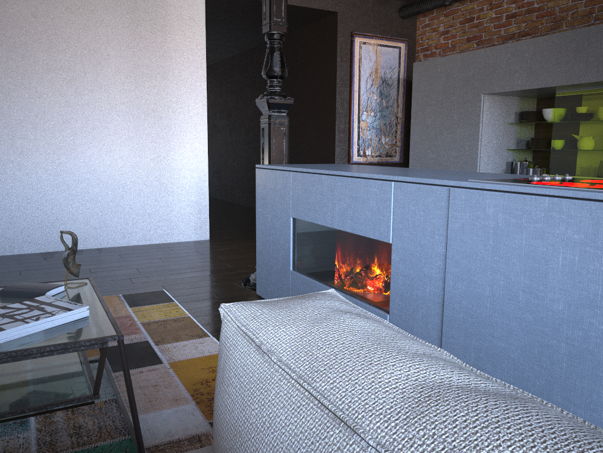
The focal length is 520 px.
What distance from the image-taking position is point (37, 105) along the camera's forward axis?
4.49 meters

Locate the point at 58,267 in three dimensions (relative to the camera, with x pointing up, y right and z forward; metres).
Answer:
(-0.29, -1.91, 4.10)

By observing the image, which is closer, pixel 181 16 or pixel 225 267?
pixel 225 267

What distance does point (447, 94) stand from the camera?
4.92 metres

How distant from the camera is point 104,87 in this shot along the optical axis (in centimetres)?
472

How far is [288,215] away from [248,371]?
81.8 inches

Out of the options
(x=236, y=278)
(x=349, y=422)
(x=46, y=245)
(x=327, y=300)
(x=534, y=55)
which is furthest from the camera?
(x=46, y=245)

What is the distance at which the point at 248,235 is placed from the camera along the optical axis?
5694 mm

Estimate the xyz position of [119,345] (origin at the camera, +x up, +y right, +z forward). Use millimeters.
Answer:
(-332, -524, 1505)

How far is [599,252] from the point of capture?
1.33 metres

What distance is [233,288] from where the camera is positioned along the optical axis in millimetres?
3550

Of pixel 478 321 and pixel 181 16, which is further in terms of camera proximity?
pixel 181 16

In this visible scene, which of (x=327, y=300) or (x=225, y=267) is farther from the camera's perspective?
(x=225, y=267)

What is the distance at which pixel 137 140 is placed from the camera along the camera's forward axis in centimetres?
492

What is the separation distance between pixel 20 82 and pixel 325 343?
15.0 feet

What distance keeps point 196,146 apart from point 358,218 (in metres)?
3.28

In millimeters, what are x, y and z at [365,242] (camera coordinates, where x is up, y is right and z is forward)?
(-53, 279, 2279)

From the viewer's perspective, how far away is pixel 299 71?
6.58m

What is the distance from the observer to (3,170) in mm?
4439

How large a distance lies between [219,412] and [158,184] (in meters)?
4.46

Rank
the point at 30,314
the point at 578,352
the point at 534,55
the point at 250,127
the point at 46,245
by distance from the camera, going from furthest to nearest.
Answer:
1. the point at 250,127
2. the point at 46,245
3. the point at 534,55
4. the point at 30,314
5. the point at 578,352

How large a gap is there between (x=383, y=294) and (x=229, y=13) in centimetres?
466

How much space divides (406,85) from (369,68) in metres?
0.61
